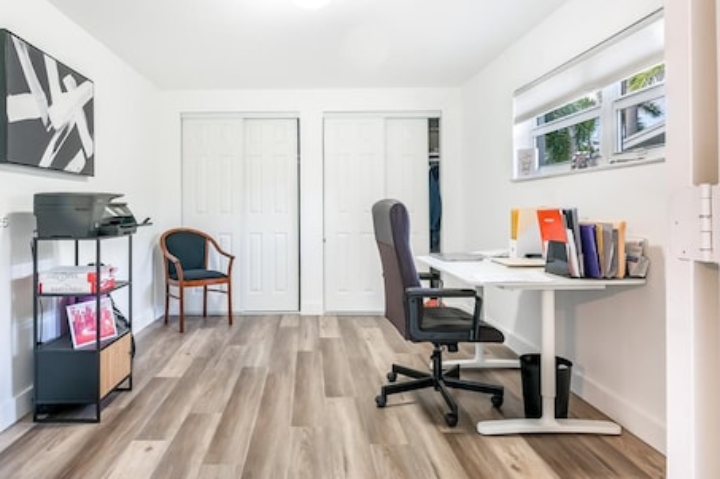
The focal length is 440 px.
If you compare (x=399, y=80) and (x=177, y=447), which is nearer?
(x=177, y=447)

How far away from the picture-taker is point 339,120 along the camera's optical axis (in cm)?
468

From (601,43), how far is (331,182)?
276 cm

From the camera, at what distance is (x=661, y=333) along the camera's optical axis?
221cm

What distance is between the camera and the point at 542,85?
320cm

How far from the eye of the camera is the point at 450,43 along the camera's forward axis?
11.3 ft

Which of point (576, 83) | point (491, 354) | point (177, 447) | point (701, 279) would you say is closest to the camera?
point (701, 279)

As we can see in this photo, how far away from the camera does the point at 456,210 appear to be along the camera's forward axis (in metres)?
4.78

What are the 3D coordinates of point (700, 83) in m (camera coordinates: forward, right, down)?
(0.61, 0.43, -0.20)

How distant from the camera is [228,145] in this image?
4592 mm

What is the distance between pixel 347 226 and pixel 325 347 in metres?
1.55

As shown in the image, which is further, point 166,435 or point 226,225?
point 226,225

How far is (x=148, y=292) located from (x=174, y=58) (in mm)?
2230

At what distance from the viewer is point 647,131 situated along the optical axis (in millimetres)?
2309

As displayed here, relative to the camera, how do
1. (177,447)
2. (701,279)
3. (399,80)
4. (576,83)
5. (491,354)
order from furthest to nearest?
(399,80) → (491,354) → (576,83) → (177,447) → (701,279)

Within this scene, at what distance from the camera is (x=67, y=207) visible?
7.05 ft

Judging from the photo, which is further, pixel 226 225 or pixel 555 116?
pixel 226 225

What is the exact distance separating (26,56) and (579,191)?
10.7 feet

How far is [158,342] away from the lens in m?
3.61

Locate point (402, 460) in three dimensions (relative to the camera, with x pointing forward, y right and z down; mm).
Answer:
(2022, 176, 976)

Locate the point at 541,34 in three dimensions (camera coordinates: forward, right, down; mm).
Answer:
(3140, 1232, -1426)

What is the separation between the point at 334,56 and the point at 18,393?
10.5 ft

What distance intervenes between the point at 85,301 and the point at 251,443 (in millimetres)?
1361
